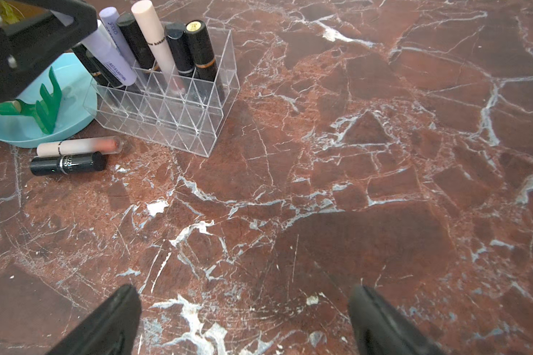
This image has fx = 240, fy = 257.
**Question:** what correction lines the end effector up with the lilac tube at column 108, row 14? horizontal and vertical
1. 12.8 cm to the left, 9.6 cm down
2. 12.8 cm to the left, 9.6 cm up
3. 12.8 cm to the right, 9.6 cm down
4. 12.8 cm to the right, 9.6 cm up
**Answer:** 2. 12.8 cm to the left, 9.6 cm up

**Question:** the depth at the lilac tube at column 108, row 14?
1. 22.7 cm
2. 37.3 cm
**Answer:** 1. 22.7 cm

